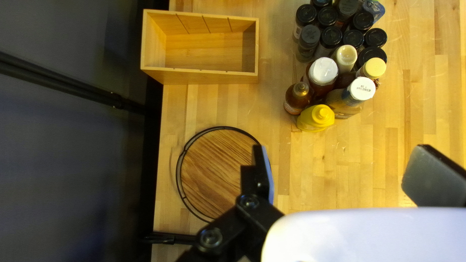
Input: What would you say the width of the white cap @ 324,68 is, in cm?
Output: 5.8 centimeters
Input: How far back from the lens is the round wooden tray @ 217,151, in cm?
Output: 65.4 centimeters
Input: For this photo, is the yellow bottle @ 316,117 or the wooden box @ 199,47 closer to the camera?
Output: the yellow bottle
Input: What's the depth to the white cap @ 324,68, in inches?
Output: 20.1 inches
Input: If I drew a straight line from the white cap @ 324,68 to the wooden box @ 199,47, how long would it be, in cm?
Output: 35.1 centimeters
